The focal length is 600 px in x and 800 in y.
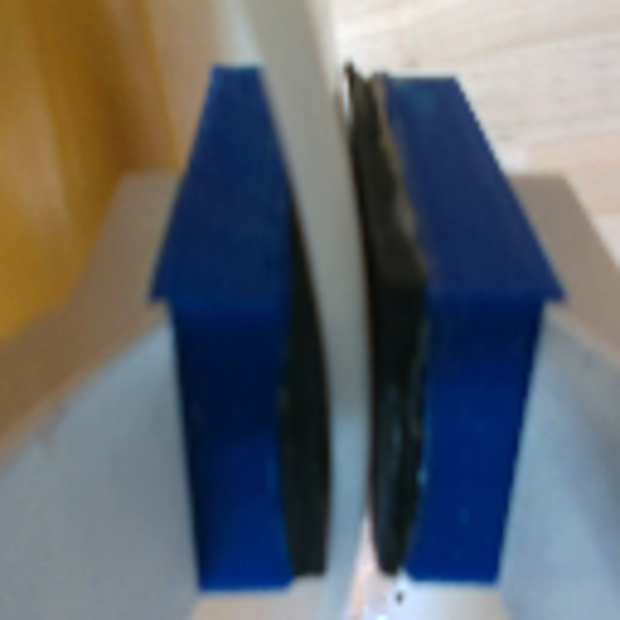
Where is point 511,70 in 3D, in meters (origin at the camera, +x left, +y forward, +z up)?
(-0.077, 0.231, 0.068)

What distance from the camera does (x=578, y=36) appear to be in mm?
222

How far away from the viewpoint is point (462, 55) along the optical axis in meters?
0.231

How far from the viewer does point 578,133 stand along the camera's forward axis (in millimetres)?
237

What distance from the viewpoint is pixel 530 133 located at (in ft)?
0.786

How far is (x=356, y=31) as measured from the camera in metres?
0.234

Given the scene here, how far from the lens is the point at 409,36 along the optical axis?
231 mm

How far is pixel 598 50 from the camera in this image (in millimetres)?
223

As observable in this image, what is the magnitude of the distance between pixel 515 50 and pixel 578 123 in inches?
1.33

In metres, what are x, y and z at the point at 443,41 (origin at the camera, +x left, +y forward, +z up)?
(-0.051, 0.230, 0.077)

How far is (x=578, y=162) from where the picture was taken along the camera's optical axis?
242 mm

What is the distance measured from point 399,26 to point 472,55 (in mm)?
29

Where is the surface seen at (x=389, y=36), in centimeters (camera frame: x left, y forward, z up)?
(-3.1, 23.3, 7.9)

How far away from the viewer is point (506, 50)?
228mm
